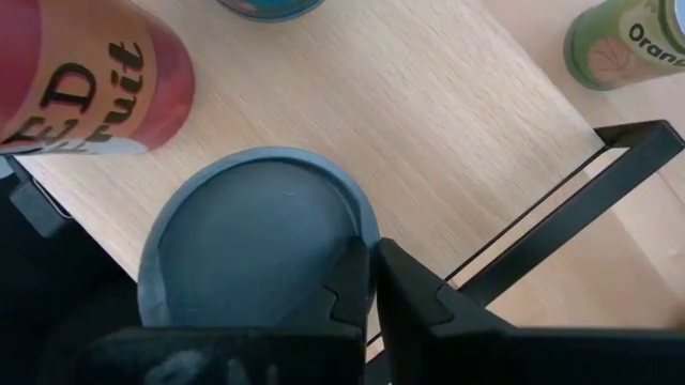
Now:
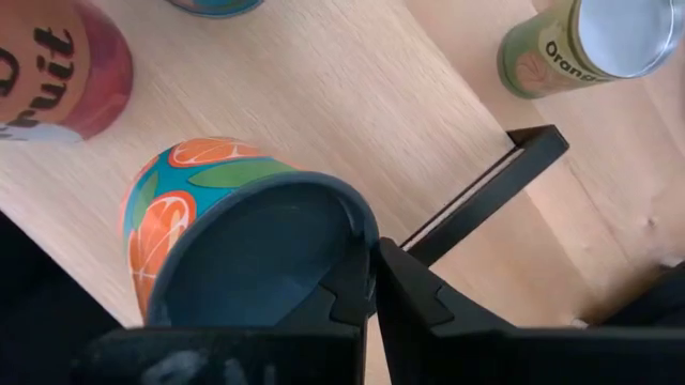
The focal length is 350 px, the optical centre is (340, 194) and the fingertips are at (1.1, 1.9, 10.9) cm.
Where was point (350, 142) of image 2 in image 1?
[417, 146]
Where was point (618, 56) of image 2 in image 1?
out of view
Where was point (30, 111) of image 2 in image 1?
[104, 126]
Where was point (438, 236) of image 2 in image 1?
[525, 248]
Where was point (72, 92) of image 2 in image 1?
[140, 105]
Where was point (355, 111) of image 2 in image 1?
[423, 113]
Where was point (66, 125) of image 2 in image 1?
[135, 138]
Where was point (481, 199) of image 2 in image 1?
[576, 206]
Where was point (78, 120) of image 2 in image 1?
[145, 132]
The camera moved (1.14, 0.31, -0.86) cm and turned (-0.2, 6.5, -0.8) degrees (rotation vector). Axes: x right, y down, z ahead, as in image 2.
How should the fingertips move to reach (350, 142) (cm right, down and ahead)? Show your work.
In image 1: (417, 146)
Lens distortion: small
Corrected for the turn = (417, 146) rotated by (0.2, -6.5, 0.8) degrees = (377, 146)
Parallax in x = 377 - 350 = 27 px
Pixels from centre = 377 - 340 = 37 px
Depth = (focal length * move right - pixels from centre * move ahead) / parallax = (350 * 1.14 - 37 * (-0.86)) / 27 = (399 - (-31.82)) / 27 = 430.82 / 27 = 16.0 cm
Right of the camera = (x - centre x) * depth / focal length = (350 - 340) * 16.0 / 350 = 0.5 cm
Down from the camera = (y - centre y) * depth / focal length = (142 - 194) * 16.0 / 350 = -2.4 cm
From the fingertips = (right, down, depth) - fingertips = (0.5, -2.4, 16.0) - (1.1, 1.9, 10.9) = (-0.6, -4.3, 5.1) cm
Between the fingers? no
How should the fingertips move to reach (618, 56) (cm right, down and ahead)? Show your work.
In image 1: out of view, so can't triangulate
Depth by eye ≈ 21.1 cm
Right of the camera ≈ 17.0 cm
Down from the camera ≈ -8.5 cm
From the fingertips = (right, down, depth) - fingertips = (17.0, -8.5, 21.1) - (1.1, 1.9, 10.9) = (15.9, -10.4, 10.2) cm
Between the fingers? no
